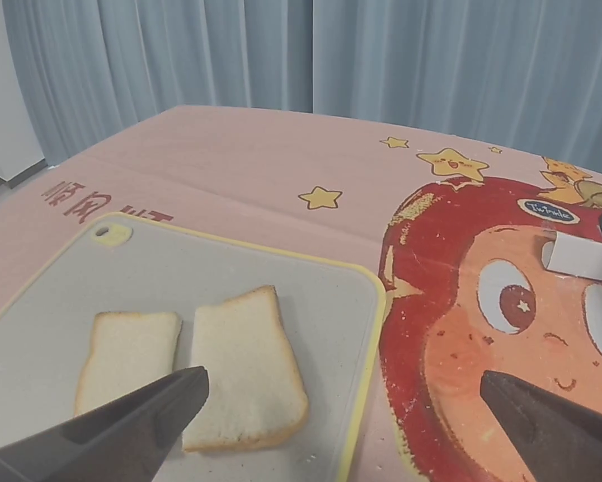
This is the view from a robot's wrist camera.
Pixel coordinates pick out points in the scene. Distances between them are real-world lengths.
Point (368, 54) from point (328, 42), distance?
127 mm.
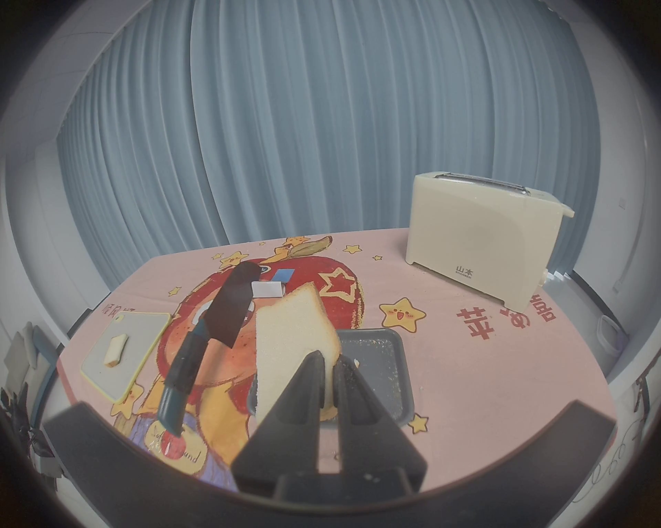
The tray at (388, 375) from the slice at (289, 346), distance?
125 mm.
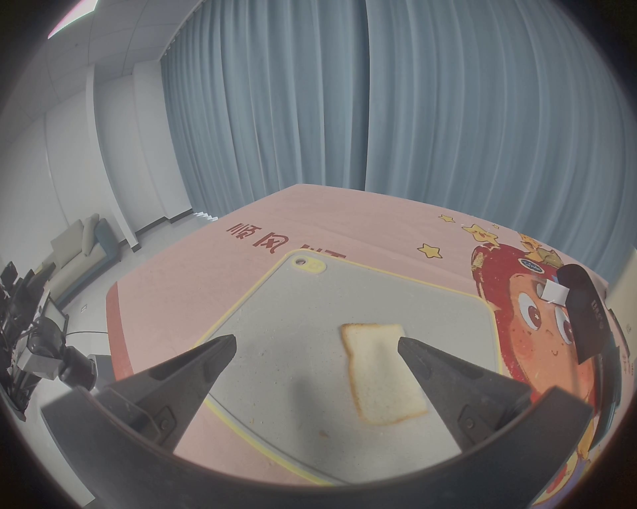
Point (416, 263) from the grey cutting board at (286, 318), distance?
172 mm.
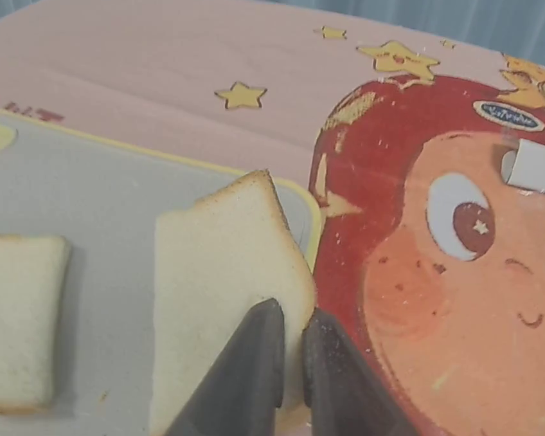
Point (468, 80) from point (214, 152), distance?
243 mm.
